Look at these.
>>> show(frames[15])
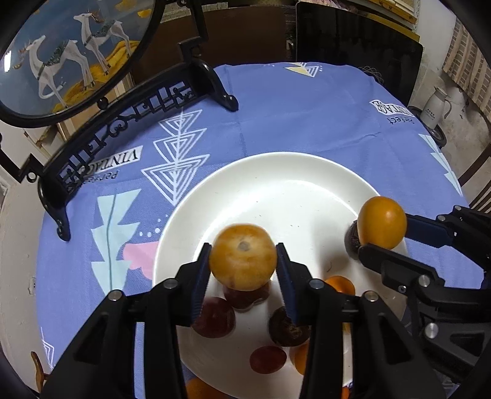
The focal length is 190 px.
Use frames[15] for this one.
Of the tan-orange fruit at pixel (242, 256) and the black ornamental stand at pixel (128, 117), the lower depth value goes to the tan-orange fruit.
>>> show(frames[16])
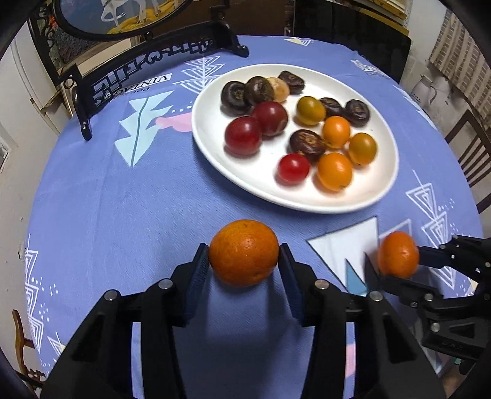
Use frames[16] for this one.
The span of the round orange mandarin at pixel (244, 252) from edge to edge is 4.3 centimetres.
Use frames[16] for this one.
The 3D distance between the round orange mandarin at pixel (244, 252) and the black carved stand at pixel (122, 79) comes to 40.3 centimetres.
